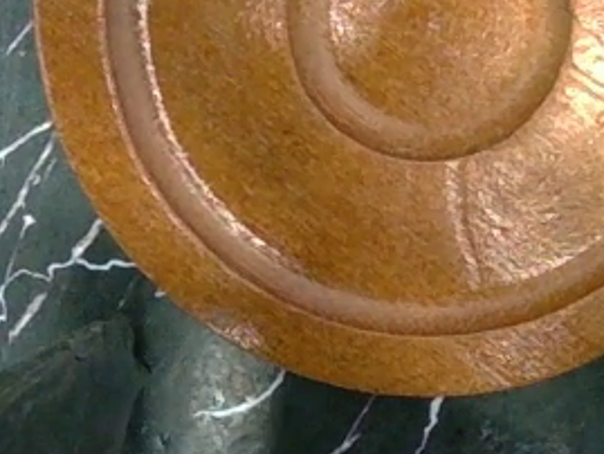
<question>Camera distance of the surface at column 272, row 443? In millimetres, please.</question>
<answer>157 millimetres</answer>
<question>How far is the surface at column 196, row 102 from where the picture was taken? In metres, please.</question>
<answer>0.142 metres</answer>
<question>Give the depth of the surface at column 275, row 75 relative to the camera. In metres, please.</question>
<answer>0.141 metres</answer>
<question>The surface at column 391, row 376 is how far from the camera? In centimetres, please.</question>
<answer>14.3 centimetres</answer>
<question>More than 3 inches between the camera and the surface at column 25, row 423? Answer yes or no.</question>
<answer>yes</answer>
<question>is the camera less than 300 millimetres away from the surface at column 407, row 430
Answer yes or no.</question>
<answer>yes</answer>
